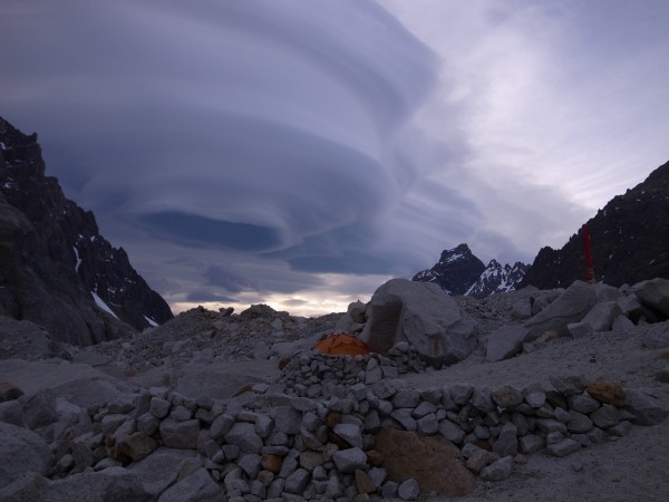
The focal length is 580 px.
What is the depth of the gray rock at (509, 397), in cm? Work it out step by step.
Opposite edges: (492, 397), (523, 397)
Physical size ≈ 34.6 cm
Apparent size = 523 - 492 = 31 px
Depth = focal length × physical size / apparent size = 580 × 34.6 / 31 = 647.4 cm
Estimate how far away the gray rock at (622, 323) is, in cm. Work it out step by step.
Opposite edges: (611, 326), (635, 326)
Physical size ≈ 39.0 cm
Apparent size = 635 - 611 = 24 px
Depth = focal length × physical size / apparent size = 580 × 39.0 / 24 = 942.5 cm
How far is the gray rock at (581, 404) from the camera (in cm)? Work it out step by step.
Opposite edges: (569, 397), (597, 408)
Physical size ≈ 33.0 cm
Apparent size = √((597 - 569)² + (408 - 397)²) = 30 px
Depth = focal length × physical size / apparent size = 580 × 33.0 / 30 = 638.0 cm
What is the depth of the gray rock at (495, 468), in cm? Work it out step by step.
Opposite edges: (480, 477), (513, 459)
Physical size ≈ 38.4 cm
Apparent size = √((513 - 480)² + (477 - 459)²) = 38 px
Depth = focal length × physical size / apparent size = 580 × 38.4 / 38 = 586.1 cm
